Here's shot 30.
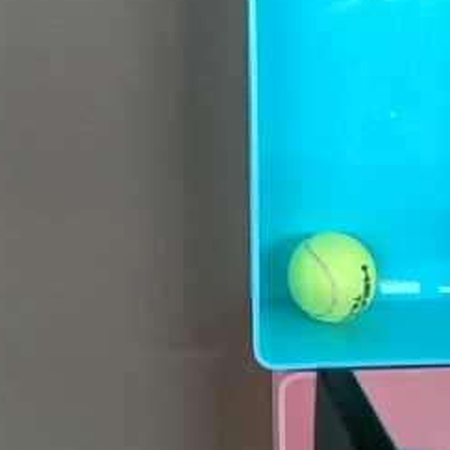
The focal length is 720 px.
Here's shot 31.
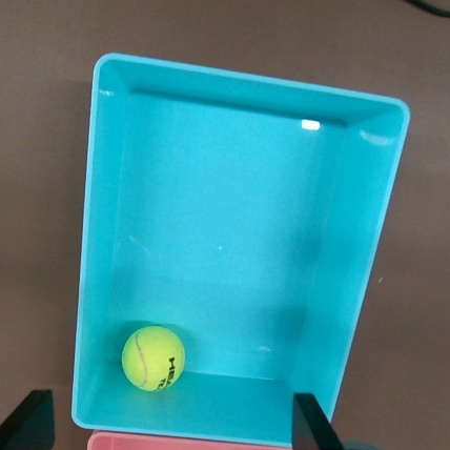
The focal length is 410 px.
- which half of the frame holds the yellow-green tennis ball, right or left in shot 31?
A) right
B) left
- B
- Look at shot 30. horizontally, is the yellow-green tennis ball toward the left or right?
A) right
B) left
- A
